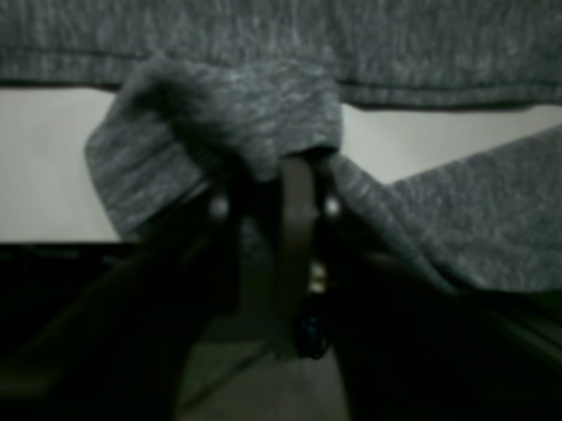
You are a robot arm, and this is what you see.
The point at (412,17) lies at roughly 5 inches from the camera.
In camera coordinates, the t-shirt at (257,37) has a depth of 5 inches.
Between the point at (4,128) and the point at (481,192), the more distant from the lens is the point at (481,192).
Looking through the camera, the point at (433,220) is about 5 inches away.
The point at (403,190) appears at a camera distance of 5 inches.
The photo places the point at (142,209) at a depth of 5 inches.
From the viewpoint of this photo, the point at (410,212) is 5 inches away.
